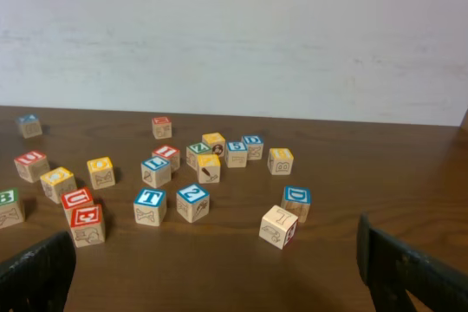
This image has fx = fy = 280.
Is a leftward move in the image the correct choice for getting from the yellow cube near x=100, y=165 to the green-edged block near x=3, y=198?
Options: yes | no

yes

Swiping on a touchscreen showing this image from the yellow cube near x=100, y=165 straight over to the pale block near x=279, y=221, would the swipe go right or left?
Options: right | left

right

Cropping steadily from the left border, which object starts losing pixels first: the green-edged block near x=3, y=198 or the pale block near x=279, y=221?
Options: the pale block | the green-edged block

the green-edged block

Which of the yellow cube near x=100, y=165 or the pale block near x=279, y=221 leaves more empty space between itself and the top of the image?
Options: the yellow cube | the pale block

the pale block

